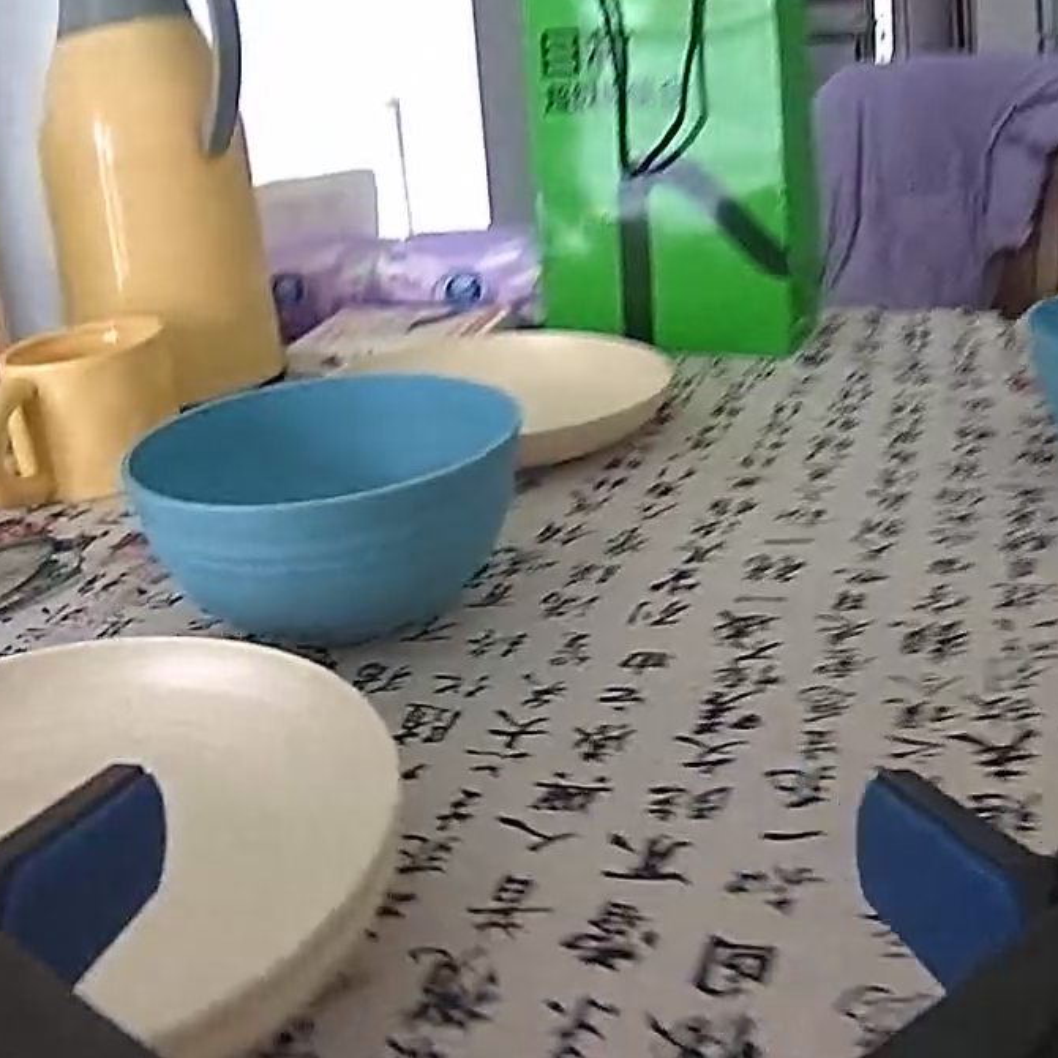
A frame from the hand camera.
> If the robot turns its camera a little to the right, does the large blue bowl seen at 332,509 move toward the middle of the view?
no
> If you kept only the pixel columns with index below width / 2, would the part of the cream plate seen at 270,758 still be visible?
yes
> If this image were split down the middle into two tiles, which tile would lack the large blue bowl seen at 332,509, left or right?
right
